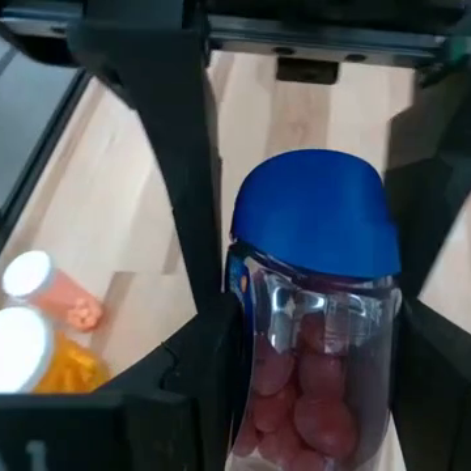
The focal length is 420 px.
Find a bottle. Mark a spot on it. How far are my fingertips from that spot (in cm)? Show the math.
Where the fingertips would meet: pixel (302, 311), depth ≈ 10.9 cm
Bottle: pixel (314, 259), depth ≈ 8.6 cm
Ahead = object depth - fingertip depth = 8.6 - 10.9 = -2.3 cm
Right of the fingertips ≈ 0.0 cm
Down from the fingertips ≈ -1.4 cm
Total distance = √(ahead² + right² + down²) = √((-2.3)² + 0.0² + (-1.4)²) = 2.7 cm
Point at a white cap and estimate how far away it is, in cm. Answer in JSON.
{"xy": [3, 357], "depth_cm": 18.8}
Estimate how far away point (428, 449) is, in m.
0.073
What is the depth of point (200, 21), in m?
0.095
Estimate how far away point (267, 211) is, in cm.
9.6
